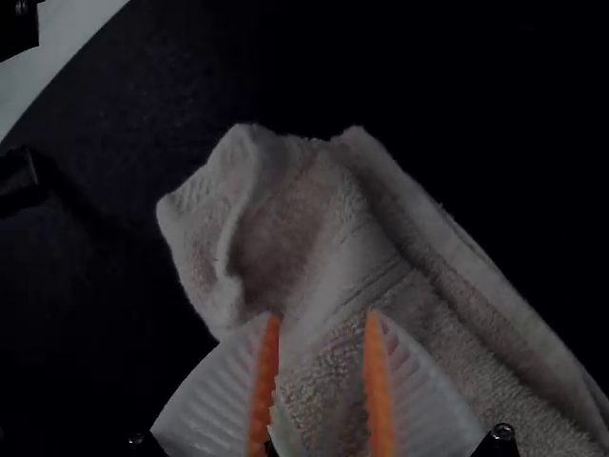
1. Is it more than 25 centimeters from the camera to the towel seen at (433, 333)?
No
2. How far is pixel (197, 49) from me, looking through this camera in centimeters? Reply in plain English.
33.6 centimeters, roughly.
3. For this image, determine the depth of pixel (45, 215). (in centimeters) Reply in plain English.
About 34.9 centimeters.
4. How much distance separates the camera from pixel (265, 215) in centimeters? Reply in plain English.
Around 16.0 centimeters.
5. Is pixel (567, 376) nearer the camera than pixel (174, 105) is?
Yes
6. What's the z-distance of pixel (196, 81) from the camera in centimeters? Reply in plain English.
It's about 32.3 centimeters away.
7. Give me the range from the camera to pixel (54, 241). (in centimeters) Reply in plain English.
Approximately 33.3 centimeters.
